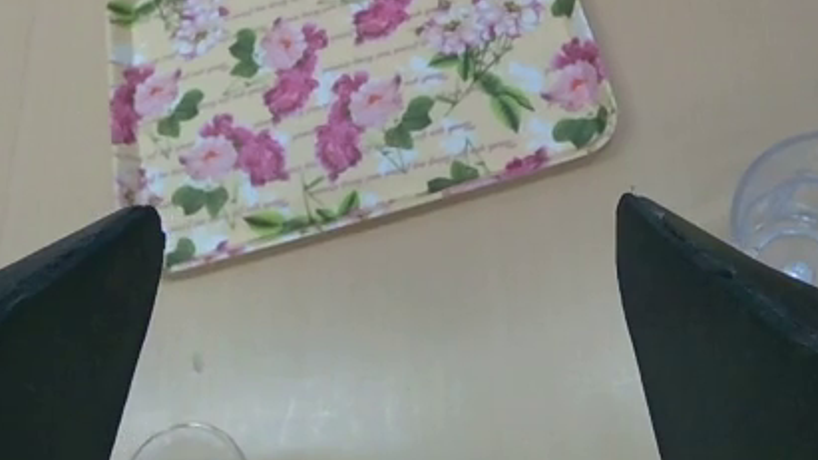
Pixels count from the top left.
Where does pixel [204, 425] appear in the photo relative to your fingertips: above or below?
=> below
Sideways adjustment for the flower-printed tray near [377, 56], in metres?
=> left by 0.016 m
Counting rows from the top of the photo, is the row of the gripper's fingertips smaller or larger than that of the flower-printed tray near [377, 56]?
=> larger
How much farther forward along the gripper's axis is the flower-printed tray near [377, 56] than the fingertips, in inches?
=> 10.1 in
